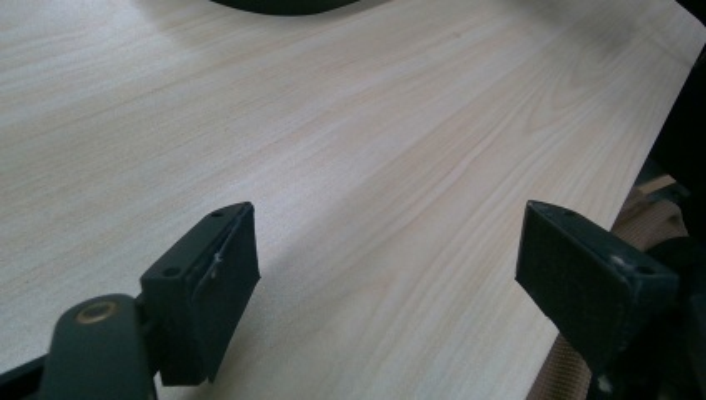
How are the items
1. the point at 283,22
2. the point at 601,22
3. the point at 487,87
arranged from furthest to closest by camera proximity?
the point at 601,22, the point at 487,87, the point at 283,22

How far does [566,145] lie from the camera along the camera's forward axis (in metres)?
0.229

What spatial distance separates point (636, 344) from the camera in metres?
0.065

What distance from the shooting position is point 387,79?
0.201 metres

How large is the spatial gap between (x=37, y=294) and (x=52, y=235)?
1.8cm

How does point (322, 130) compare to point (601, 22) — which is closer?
point (322, 130)

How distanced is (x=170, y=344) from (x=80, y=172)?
0.094 meters

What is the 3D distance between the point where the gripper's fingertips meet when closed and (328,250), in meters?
0.038

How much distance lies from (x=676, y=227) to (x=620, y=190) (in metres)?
0.169

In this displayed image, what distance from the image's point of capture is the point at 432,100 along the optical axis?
205 mm

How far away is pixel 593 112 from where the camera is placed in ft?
0.850

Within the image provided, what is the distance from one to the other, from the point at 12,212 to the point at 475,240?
0.176m

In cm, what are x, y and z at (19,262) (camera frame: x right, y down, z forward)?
(-10.1, 1.9, 10.9)

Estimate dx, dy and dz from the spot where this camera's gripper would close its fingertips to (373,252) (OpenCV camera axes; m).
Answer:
(-0.001, 0.014, 0.037)

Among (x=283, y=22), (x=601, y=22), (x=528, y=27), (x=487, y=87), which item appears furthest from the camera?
(x=601, y=22)

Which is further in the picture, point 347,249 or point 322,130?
point 322,130

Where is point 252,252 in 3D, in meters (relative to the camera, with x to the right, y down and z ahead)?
(-0.027, 0.014, 0.095)

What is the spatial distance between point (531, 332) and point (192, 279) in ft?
0.490

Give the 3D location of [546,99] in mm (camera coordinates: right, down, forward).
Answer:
(133, -69, 246)

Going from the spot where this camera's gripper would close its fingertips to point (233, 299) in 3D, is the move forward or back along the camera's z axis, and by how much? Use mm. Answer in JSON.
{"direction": "back", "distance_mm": 31}

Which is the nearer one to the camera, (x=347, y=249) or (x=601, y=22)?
(x=347, y=249)

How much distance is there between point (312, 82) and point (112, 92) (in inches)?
3.39

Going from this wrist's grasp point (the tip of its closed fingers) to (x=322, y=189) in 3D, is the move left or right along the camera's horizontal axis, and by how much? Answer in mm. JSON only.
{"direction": "left", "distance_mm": 23}

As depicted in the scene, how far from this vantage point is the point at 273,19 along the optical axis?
0.192m

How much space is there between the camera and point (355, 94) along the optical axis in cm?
18.7

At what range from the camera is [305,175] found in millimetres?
156

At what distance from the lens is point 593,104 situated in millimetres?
265
